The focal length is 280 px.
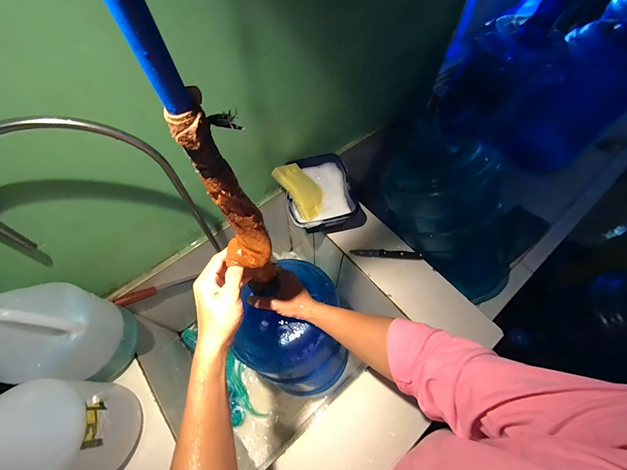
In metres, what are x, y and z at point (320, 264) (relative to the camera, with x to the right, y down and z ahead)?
(0.025, 0.105, 1.018)

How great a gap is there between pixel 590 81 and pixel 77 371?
1427mm

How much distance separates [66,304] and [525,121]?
141.7 cm

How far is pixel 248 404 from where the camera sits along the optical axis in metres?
0.848

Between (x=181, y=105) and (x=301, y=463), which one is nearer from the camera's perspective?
(x=181, y=105)

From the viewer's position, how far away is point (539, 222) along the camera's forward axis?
0.905 metres

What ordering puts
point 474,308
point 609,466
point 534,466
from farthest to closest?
point 474,308 → point 534,466 → point 609,466

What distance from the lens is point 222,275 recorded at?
38.2cm

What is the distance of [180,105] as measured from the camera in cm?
20.6

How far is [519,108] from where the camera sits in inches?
39.56

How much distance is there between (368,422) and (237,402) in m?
0.492

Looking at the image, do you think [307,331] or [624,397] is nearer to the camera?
[624,397]

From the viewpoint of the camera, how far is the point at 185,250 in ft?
2.328

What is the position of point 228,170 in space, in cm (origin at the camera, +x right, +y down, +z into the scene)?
(-8.7, -6.6, 28.8)

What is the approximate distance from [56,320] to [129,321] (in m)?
0.169

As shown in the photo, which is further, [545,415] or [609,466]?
[545,415]

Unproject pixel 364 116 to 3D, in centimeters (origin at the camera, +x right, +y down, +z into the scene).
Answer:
(15.9, -36.7, 87.2)

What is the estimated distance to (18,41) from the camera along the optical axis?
0.436 meters

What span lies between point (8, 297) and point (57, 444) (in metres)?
0.204

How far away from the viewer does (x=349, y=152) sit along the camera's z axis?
97.0cm

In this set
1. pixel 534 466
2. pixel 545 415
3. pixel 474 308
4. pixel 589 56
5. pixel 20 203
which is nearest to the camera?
pixel 534 466

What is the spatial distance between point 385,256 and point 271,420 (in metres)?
0.589

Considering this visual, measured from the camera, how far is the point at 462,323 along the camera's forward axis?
2.034 feet
